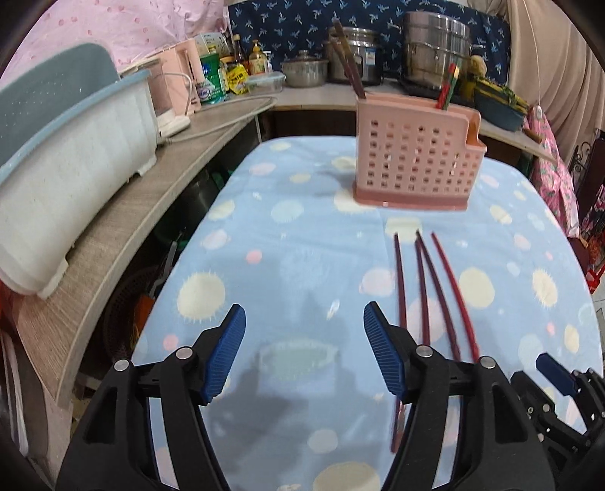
- How much distance separates the camera from the chopsticks at [435, 287] in inches?
- 8.7 inches
- From the camera's point of view, is the holder at [412, 162] or the pink kettle at [182, 76] farther away?
- the pink kettle
- distance from camera to the point at [378, 61] in inches?
- 26.9 inches
- dist the holder at [412, 162] to the pink kettle at [182, 76] in inches?
- 24.5 inches
- The point at [396, 358] is how far from the camera in inches?
- 2.9 inches
- Find the real distance, not the image one, between the point at [318, 94] and the chopsticks at [435, 287]. (Unit: inches)
- 28.2 inches
- From the camera, how far is the point at [369, 328] in inches?
- 4.2 inches
- The point at [318, 94] closer than the point at [263, 289]? Reply YES or NO.
- NO
